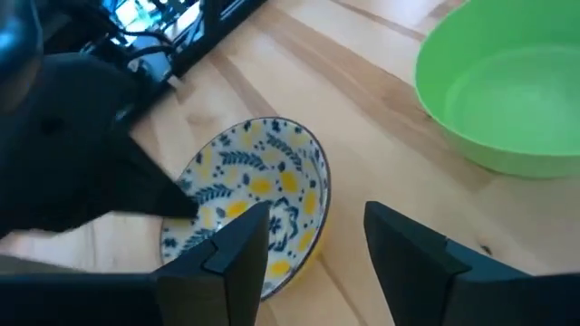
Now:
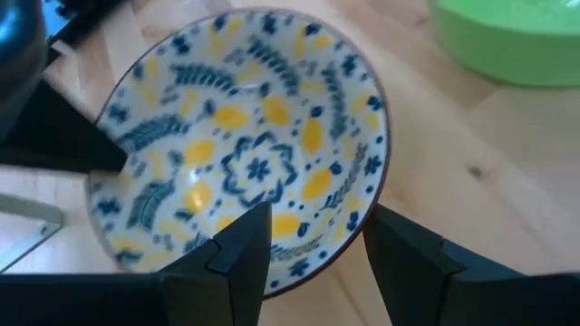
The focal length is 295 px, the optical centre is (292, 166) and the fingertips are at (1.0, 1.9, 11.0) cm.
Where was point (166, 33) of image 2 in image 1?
[210, 127]
